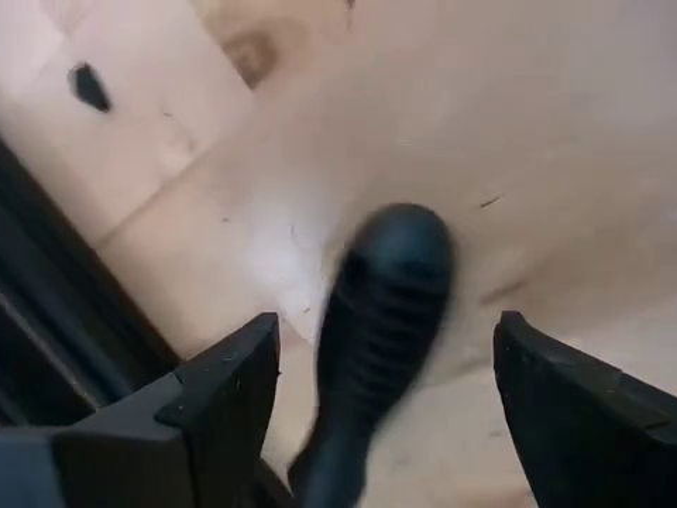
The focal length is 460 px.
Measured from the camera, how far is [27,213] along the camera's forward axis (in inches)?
5.18

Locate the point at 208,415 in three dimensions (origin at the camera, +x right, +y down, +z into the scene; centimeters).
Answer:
(-1.8, 2.3, 6.5)

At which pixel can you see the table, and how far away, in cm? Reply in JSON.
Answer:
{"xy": [626, 168], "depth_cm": 8.8}

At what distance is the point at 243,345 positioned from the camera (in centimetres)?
8.6

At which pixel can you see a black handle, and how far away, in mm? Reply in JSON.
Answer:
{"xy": [378, 332], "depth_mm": 112}

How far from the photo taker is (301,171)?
108 mm

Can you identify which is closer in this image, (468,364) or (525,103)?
(525,103)

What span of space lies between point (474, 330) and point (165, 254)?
8.6 centimetres

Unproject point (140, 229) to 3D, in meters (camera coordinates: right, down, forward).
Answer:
(-0.055, -0.007, 0.128)

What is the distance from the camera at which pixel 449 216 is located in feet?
0.336

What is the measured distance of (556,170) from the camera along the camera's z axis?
0.092 m

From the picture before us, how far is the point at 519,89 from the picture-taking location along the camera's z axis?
8.8 cm

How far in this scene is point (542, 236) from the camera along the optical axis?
98 millimetres

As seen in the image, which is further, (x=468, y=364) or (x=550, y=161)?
(x=468, y=364)

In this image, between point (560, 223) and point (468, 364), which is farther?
point (468, 364)

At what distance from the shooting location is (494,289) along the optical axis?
107mm

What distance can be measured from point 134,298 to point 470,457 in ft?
0.365

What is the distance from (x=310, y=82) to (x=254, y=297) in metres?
0.059

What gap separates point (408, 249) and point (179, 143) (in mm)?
61
